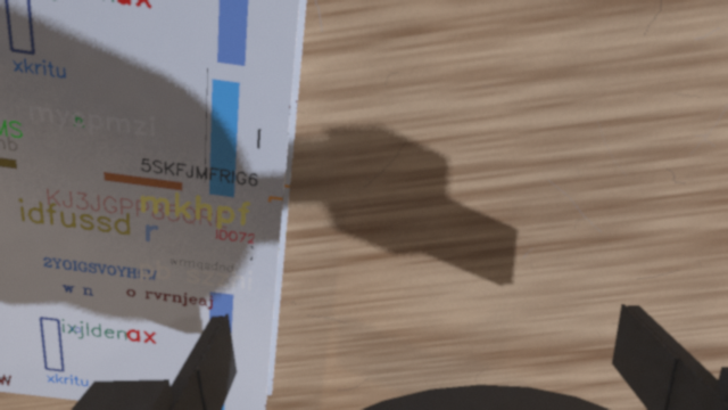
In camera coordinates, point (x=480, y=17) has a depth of 0.106m.
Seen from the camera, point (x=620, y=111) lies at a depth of 0.113m.
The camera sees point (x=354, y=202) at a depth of 0.121m.
